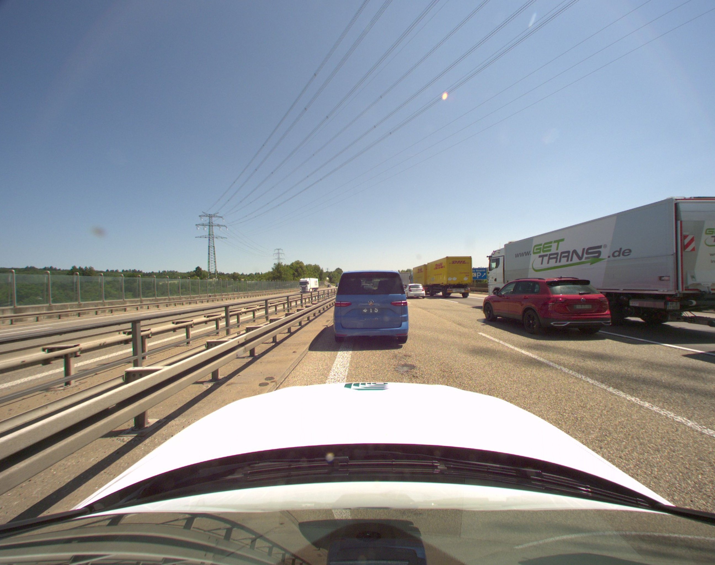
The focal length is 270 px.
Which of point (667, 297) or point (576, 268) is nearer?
point (667, 297)

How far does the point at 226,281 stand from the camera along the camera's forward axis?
46.2 m

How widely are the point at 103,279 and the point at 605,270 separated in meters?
35.2

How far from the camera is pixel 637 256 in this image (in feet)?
25.7

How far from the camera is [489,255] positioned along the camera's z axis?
55.4ft

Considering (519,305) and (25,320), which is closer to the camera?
(519,305)

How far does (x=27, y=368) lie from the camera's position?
378 centimetres

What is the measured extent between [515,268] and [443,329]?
7.94 meters

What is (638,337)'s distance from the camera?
703cm

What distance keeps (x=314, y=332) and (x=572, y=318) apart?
6909 mm

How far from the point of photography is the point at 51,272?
20.4 m

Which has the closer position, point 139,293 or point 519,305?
point 519,305

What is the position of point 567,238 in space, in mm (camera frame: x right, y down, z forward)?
(8039, -1651, 10515)

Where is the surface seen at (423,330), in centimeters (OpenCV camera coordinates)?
(196, 156, 857)

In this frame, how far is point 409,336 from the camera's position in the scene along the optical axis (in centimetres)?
741

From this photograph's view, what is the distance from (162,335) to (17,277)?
22.5m

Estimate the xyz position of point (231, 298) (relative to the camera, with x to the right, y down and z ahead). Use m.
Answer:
(-23.18, 3.14, 47.22)

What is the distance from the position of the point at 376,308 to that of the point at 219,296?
44226mm

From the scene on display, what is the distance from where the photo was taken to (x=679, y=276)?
6862 mm

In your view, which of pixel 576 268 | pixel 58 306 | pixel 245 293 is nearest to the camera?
pixel 576 268

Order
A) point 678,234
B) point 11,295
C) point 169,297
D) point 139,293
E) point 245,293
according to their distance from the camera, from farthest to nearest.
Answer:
1. point 245,293
2. point 169,297
3. point 139,293
4. point 11,295
5. point 678,234

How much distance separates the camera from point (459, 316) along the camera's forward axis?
12062mm

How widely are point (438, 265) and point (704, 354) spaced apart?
77.0 ft
